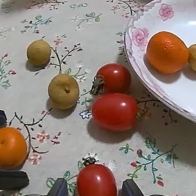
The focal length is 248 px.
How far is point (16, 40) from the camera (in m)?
0.27
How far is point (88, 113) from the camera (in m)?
0.20
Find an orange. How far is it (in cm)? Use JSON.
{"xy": [7, 146], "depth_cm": 17.2}
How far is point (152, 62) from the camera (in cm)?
19.4
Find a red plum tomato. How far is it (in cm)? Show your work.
Pixel: (97, 189)
Edges: (76, 187), (116, 187)
Span in pixels = 116 − 76 = 40 px
Real span ≈ 2.3 cm
Depth = focal length × real span / span in pixels = 248 × 2.3 / 40 = 14.3 cm
